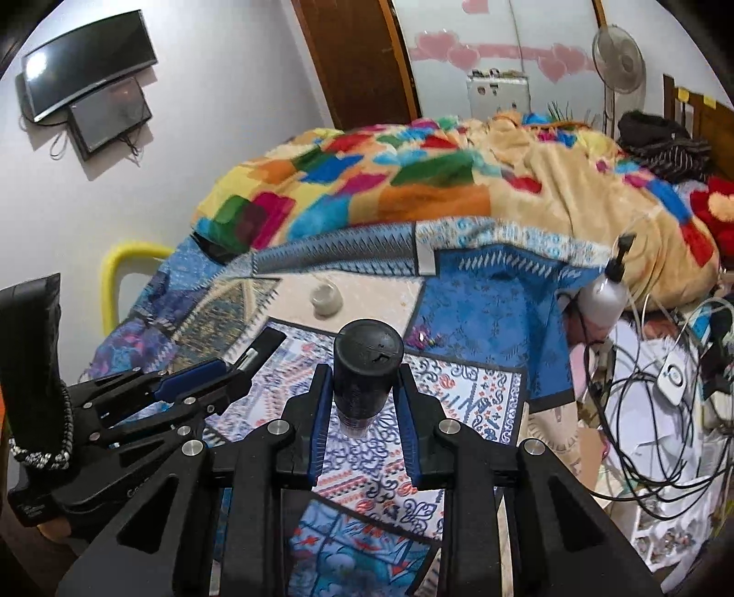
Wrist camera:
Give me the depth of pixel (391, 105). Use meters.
2.118 m
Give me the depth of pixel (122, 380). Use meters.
0.137 m
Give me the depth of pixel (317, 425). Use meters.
0.082 m
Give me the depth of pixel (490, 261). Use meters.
0.349 m
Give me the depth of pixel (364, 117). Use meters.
2.290 m
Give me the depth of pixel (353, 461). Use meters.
0.226 m
